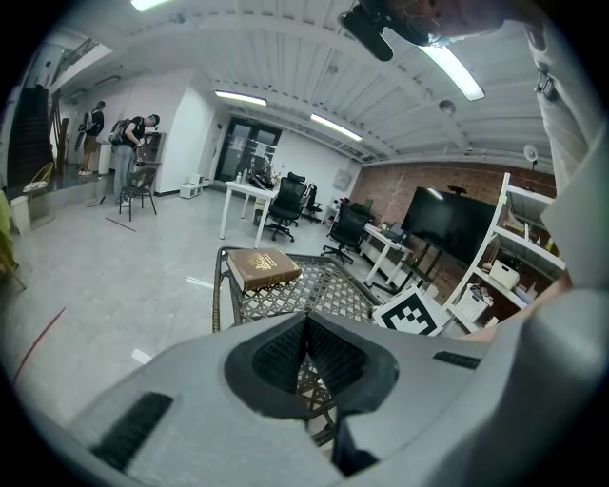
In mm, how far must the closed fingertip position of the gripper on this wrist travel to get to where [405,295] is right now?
118

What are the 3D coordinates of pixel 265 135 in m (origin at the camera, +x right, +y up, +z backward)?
(-1.369, 3.699, -4.181)

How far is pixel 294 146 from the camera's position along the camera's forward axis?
436.6cm

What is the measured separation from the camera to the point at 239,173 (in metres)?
1.609

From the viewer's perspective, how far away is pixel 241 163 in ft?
14.479

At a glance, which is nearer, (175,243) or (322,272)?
(322,272)

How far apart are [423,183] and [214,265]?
359.9 cm

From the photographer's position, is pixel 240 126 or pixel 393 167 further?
pixel 240 126

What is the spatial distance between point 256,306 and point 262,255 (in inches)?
7.41

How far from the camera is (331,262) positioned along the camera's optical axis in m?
0.787

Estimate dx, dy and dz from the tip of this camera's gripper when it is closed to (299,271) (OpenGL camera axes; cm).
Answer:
(-2.8, -5.0, -39.6)

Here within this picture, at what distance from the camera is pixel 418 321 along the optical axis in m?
0.128

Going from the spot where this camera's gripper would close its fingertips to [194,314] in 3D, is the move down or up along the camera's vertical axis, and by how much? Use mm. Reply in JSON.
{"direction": "down", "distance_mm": 441}

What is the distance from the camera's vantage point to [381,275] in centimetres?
266.0

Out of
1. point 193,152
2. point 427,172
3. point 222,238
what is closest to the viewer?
point 222,238

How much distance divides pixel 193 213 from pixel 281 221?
1.589 meters

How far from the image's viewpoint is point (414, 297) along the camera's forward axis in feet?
0.460

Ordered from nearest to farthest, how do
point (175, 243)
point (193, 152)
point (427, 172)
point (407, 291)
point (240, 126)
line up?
1. point (407, 291)
2. point (175, 243)
3. point (427, 172)
4. point (193, 152)
5. point (240, 126)

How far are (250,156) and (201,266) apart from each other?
15.133 ft

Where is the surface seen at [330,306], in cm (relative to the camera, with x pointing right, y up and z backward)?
(8.8, -22.0, -46.4)

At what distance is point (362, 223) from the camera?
2.611 metres

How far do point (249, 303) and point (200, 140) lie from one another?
14.692 ft

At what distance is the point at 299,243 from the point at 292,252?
1.609ft

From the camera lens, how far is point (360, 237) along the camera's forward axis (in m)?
2.636

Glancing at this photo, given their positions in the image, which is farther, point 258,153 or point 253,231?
point 258,153

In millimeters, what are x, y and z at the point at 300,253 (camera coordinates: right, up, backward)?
(-74, -171, -2285)

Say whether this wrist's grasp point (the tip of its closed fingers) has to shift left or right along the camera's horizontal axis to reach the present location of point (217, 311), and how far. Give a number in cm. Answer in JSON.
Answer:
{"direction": "left", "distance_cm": 20.9}
